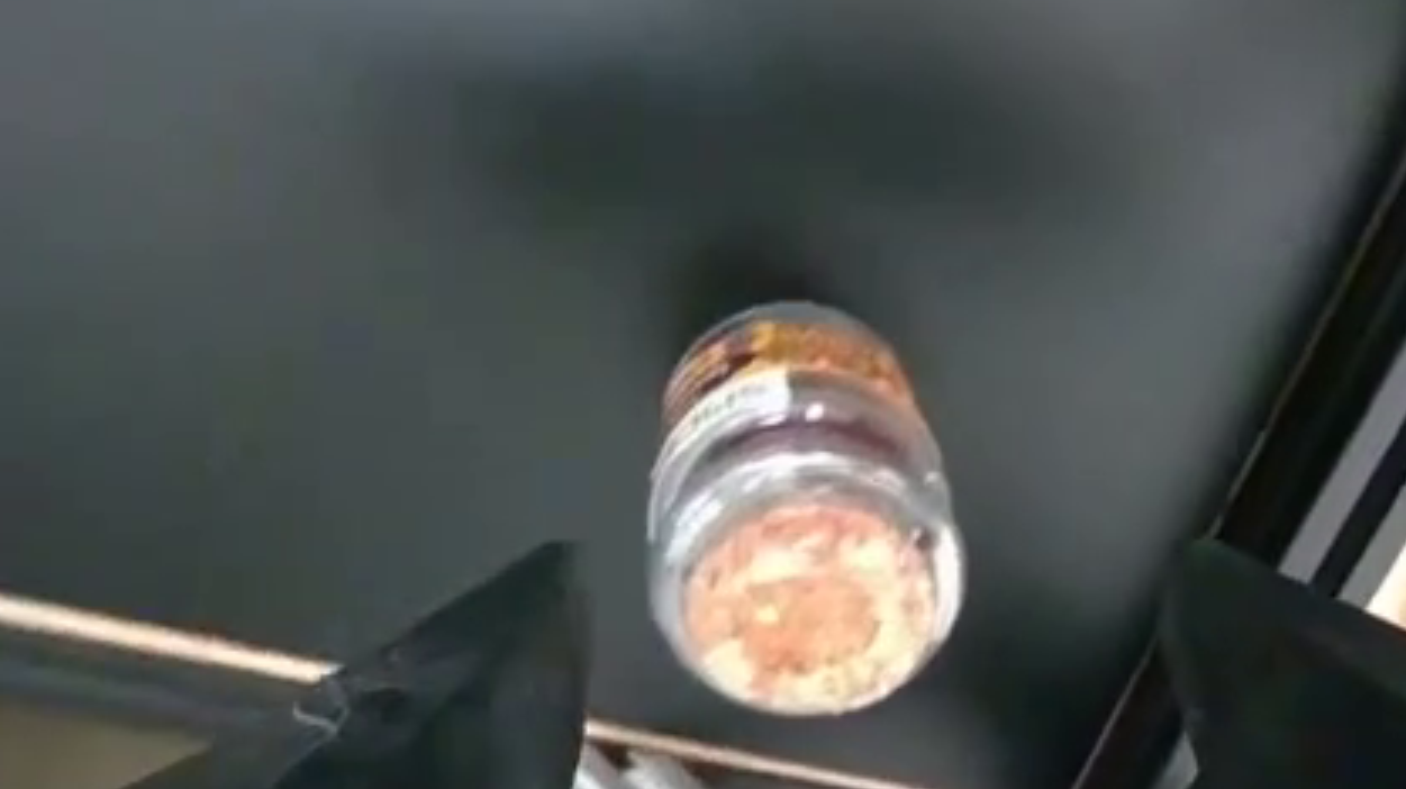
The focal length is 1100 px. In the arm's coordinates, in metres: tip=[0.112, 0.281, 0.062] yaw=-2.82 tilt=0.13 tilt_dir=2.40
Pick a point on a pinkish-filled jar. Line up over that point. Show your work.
Pinkish-filled jar: pixel (807, 500)
Going straight down, the gripper lands at: (863, 422)
Offset right in the image ≈ -0.008 m
Offset up in the image ≈ -0.005 m
Image right, in the arm's axes = (cos(yaw), sin(yaw)) = (cos(-2.82), sin(-2.82)) = (-0.949, -0.316)
Image up, in the arm's axes = (-sin(yaw), cos(yaw)) = (0.316, -0.949)
Move = offset right × image right + offset up × image up = -0.008 × (-0.949, -0.316) + (-0.005) × (0.316, -0.949) = (0.006, 0.007) m
Target = tip + move = (0.112, 0.281) + (0.006, 0.007) = (0.118, 0.288) m
Distance to move = √(0.006² + 0.007²) = 0.009 m
Already lined up (within 0.02 m)? 0.009 < 0.02, so yes
